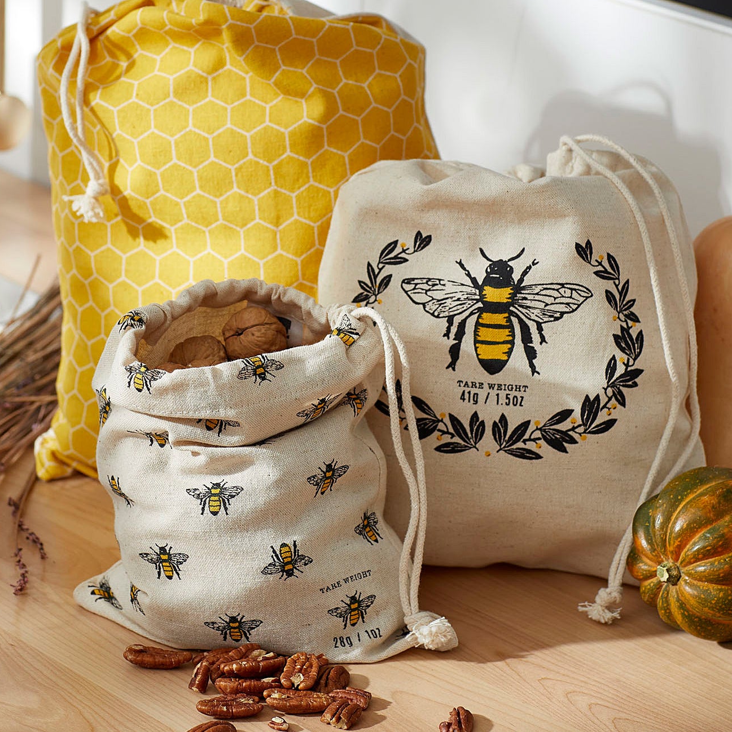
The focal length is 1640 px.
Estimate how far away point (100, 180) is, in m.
1.022
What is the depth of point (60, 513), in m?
1.049
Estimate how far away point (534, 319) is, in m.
0.957
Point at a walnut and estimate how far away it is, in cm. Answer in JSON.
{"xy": [253, 333], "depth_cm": 93.8}
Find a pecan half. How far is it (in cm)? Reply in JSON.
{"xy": [156, 657], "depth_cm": 89.7}
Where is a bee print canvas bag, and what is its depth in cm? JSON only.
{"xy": [530, 347], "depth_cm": 95.6}
